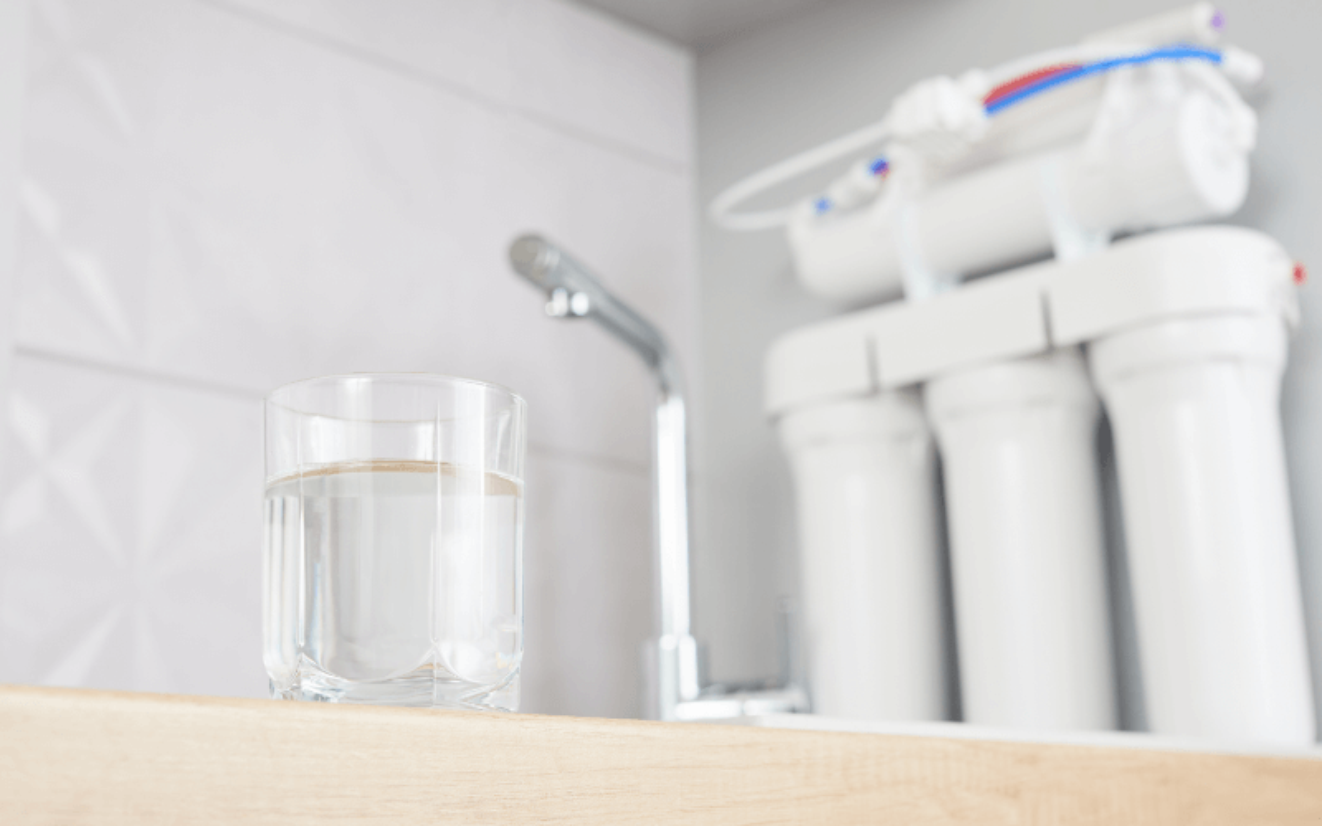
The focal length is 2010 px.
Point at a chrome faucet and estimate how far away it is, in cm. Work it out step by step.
Position in the image: (668, 499)
Endpoints: (549, 242), (727, 717)
Apparent size = √((727 − 549)² + (717 − 242)²) = 507 px
Physical size ≈ 25.8 cm
Distance = focal length × physical size ÷ apparent size = 2010 × 25.8 ÷ 507 = 102.3 cm
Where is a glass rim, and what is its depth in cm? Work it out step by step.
Position in the image: (399, 374)
Endpoints: (266, 394), (524, 400)
Apparent size = √((524 − 266)² + (400 − 394)²) = 258 px
Physical size ≈ 7.2 cm
Distance = focal length × physical size ÷ apparent size = 2010 × 7.2 ÷ 258 = 56.1 cm
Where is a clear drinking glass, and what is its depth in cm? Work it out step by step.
Position in the image: (395, 542)
Endpoints: (389, 374), (402, 704)
Apparent size = √((402 − 389)² + (704 − 374)²) = 330 px
Physical size ≈ 9.2 cm
Distance = focal length × physical size ÷ apparent size = 2010 × 9.2 ÷ 330 = 56.0 cm
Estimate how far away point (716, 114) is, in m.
1.266
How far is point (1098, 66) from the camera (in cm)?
95.3
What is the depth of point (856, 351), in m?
1.017
